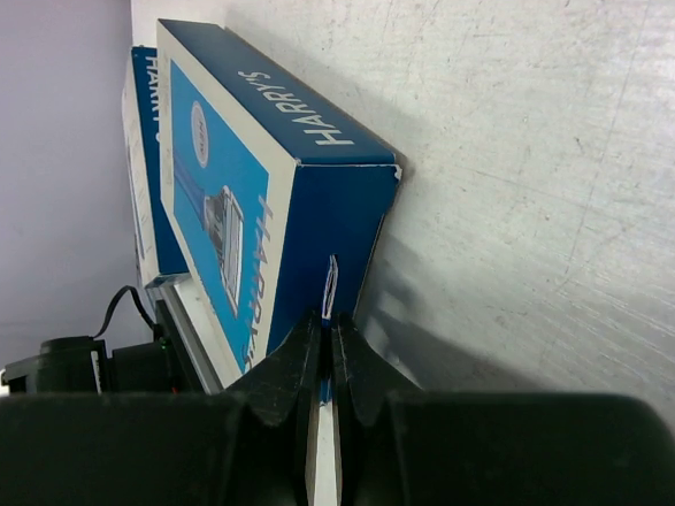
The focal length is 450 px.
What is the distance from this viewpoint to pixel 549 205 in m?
0.097

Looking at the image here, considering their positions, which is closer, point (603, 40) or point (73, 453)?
point (73, 453)

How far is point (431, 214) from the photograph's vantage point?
12.8 centimetres

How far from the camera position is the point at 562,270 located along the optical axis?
9.5 cm

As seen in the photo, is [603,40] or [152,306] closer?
[603,40]

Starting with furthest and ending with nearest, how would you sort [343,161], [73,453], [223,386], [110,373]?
[110,373] > [223,386] > [343,161] > [73,453]

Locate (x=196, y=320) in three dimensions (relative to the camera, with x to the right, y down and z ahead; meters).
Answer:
(-0.127, 0.060, 0.404)

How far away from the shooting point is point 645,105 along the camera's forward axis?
79 mm

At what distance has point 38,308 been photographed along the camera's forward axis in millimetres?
657

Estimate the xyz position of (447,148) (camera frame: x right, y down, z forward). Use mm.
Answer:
(29, -28, 121)

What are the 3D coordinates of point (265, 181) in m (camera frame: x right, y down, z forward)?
(-0.022, -0.022, 0.137)

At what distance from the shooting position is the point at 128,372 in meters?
0.445

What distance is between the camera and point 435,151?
125 millimetres

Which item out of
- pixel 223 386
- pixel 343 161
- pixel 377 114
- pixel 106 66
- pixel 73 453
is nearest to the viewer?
pixel 73 453

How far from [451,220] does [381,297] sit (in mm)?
43

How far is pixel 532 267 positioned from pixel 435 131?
0.151ft

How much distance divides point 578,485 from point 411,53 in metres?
0.123

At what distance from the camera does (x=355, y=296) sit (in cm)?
15.8

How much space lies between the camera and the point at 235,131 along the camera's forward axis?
0.511ft

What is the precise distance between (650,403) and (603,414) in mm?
65

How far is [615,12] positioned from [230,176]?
0.124 meters

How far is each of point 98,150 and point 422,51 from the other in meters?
0.618

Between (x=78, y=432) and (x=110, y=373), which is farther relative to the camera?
(x=110, y=373)
